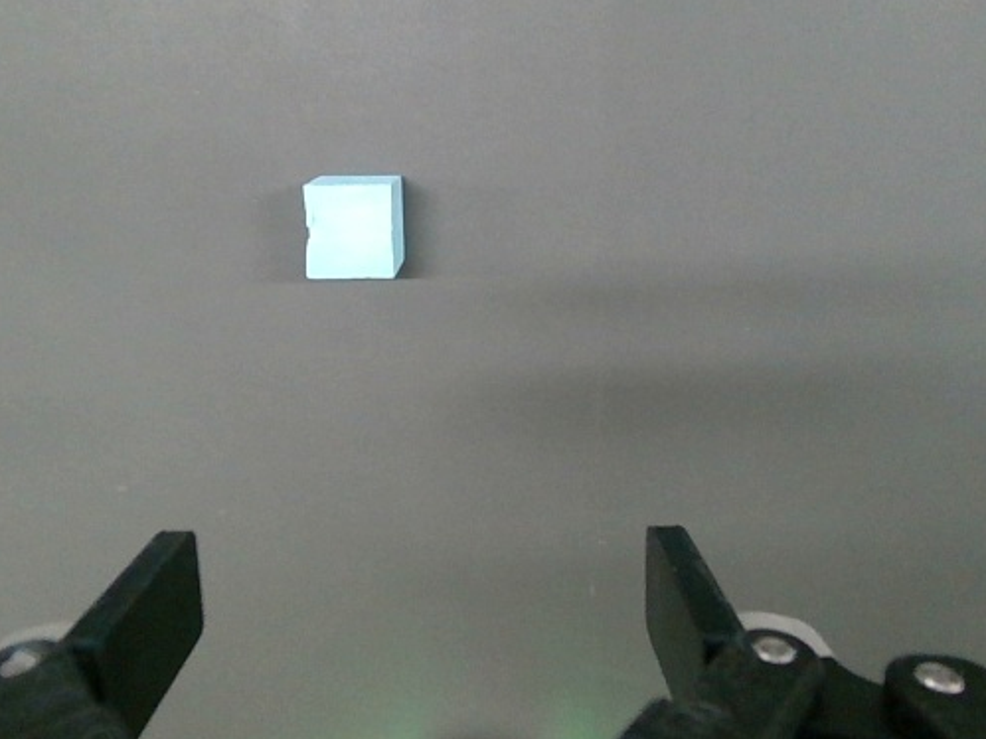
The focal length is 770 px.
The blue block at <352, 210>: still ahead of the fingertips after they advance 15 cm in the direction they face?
yes

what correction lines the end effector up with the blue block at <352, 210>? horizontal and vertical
6.8 cm left; 8.4 cm up

